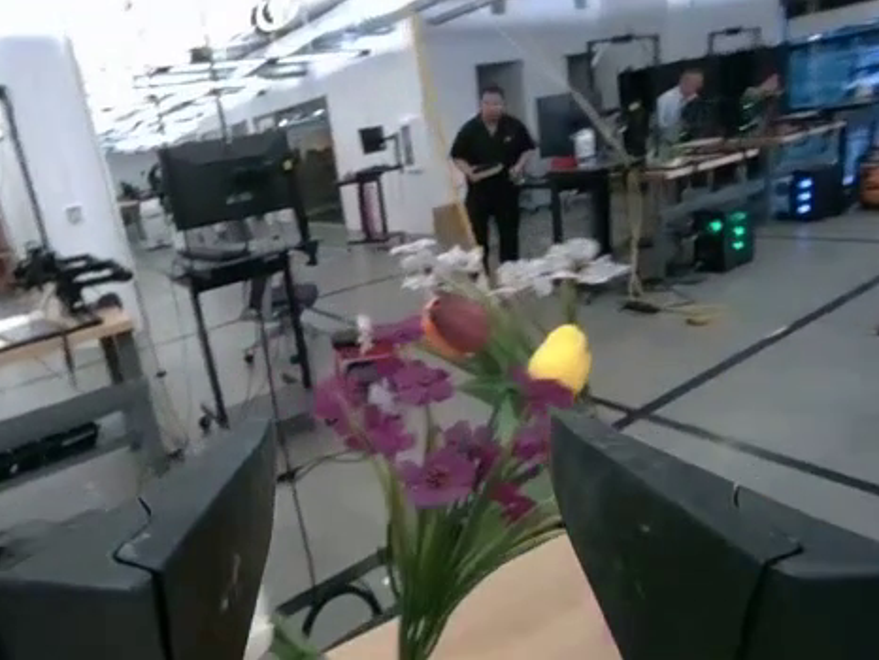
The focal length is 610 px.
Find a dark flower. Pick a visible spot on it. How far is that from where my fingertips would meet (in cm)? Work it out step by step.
Where the fingertips would meet: pixel (408, 433), depth ~ 11.0 cm
Dark flower: pixel (436, 481), depth ~ 30.8 cm
Forward = object depth - fingertip depth = 30.8 - 11.0 = 19.8 cm
Right of the fingertips ~ 3.3 cm
Down from the fingertips ~ 5.9 cm
Total distance = sqrt(forward**2 + right**2 + down**2) = sqrt(19.8**2 + 3.3**2 + 5.9**2) = 20.9 cm
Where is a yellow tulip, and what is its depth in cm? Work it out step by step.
Position in the image: (559, 364)
Edges: (540, 346), (590, 365)
Apparent size = sqrt((590 - 540)**2 + (365 - 346)**2) = 53 px
Real size ~ 3.4 cm
Distance = focal length * real size / apparent size = 610 * 3.4 / 53 = 39.1 cm
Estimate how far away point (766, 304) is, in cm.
384.5
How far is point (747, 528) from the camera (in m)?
0.06
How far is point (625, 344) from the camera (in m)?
3.63
